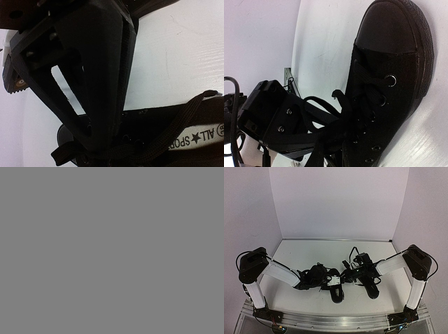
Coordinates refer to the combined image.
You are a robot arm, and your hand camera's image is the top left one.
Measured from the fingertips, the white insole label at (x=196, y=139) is 81 millimeters away.
